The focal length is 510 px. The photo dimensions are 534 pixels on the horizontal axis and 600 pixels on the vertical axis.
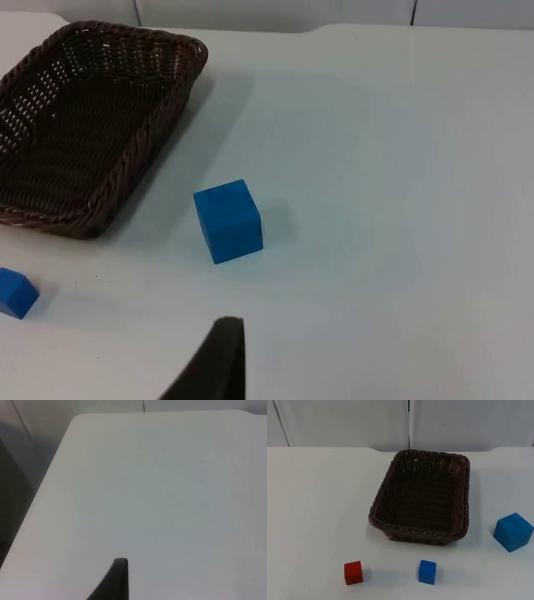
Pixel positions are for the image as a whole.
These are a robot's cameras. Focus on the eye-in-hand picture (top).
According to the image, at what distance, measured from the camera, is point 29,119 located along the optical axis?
1.892 feet

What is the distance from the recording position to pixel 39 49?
1.919 ft

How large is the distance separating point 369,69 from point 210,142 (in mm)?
236

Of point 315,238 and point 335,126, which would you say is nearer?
point 315,238

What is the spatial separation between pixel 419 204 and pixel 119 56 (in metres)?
0.396

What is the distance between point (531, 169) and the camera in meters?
0.535

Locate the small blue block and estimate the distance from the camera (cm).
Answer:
(17, 292), 43.0 cm

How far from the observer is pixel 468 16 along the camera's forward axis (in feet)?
2.310

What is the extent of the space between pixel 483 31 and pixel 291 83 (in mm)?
288

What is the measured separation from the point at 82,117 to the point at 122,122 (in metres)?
0.049

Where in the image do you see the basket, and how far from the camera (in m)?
(126,159), 0.483 m

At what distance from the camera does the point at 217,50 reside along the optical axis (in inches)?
27.68

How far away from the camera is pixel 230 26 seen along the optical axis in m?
0.766

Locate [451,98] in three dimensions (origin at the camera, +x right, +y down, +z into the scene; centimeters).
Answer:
(22.3, -14.0, 61.6)

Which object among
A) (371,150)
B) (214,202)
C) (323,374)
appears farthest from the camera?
(371,150)

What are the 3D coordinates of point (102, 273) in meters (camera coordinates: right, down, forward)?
(-0.151, 0.054, 0.472)

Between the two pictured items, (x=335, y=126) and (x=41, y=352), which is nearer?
(x=41, y=352)

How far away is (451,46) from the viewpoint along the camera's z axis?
26.95 inches

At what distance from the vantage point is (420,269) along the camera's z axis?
46.0 cm
